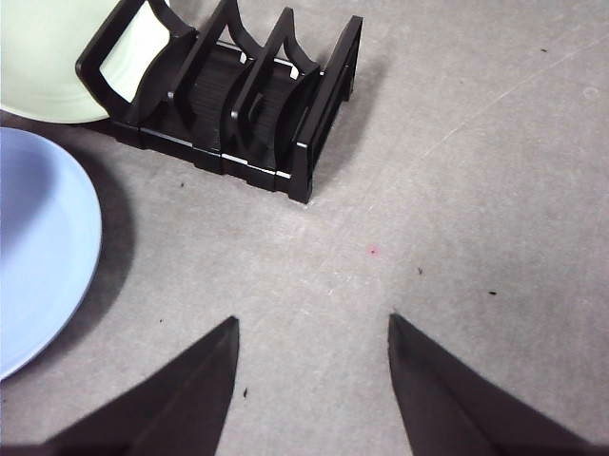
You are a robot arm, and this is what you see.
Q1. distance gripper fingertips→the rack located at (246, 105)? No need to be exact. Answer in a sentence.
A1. It's 20 cm.

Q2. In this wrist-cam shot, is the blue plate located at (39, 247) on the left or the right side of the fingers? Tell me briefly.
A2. Left, that's it.

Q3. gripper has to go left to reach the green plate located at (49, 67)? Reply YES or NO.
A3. YES

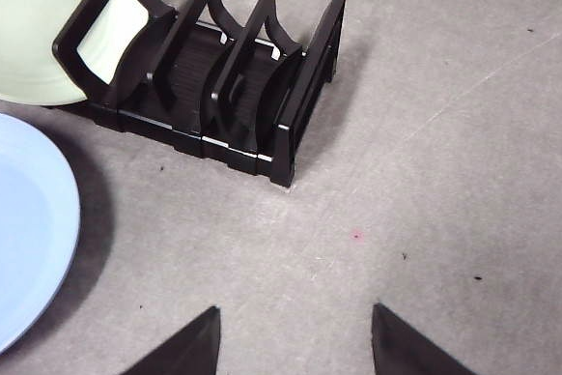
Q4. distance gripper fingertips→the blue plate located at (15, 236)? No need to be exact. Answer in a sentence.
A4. It's 28 cm.

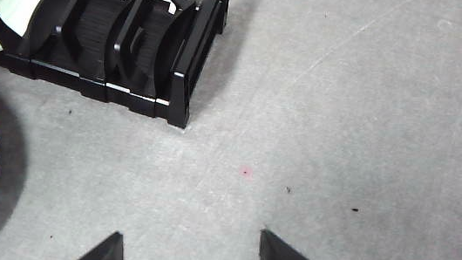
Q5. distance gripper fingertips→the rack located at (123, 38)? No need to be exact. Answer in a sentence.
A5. It's 19 cm.

